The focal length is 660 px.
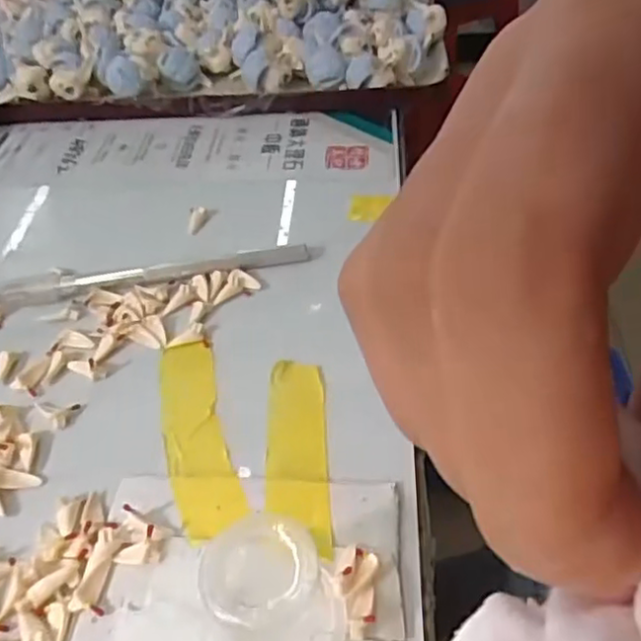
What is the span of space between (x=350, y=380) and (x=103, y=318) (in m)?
0.105

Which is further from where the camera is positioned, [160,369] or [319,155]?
[319,155]

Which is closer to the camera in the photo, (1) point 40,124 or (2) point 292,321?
(2) point 292,321

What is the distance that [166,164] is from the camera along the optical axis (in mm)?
355

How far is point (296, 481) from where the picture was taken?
8.37 inches

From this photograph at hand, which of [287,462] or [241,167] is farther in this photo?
[241,167]

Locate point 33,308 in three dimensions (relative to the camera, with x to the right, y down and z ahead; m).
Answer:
(-0.118, -0.005, 0.281)

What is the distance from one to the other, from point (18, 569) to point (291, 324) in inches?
4.94

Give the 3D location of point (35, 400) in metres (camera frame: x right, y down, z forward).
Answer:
(-0.103, 0.029, 0.248)

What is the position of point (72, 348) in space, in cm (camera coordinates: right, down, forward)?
(-9.6, 1.1, 26.4)

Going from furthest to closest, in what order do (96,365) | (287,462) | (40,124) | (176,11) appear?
(176,11) > (40,124) > (96,365) > (287,462)

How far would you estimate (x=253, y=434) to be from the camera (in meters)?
0.230

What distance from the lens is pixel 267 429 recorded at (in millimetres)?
231

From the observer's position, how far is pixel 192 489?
21.4cm

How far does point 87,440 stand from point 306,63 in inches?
9.88

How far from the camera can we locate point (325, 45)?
15.11 inches

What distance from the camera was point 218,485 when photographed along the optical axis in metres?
0.215

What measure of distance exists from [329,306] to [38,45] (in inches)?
10.25

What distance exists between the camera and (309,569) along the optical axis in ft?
0.501

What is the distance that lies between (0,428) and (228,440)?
0.079m

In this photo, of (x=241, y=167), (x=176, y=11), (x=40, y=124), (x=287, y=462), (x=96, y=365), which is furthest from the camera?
(x=176, y=11)

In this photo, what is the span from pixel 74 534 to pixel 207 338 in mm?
88

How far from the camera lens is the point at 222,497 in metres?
0.210
